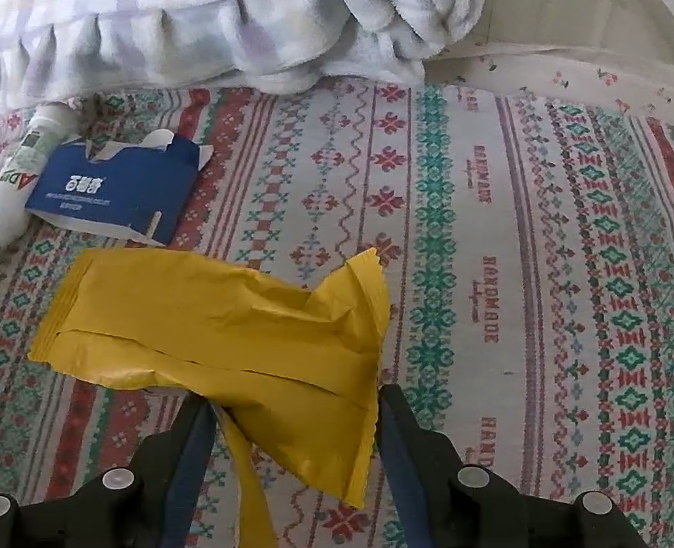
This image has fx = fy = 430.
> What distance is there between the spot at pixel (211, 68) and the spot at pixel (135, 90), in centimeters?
5.9 cm
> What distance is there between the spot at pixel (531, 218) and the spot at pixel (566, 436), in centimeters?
10.1 cm
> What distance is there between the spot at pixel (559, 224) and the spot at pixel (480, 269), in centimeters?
5.1 cm
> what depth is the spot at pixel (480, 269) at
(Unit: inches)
7.1 in
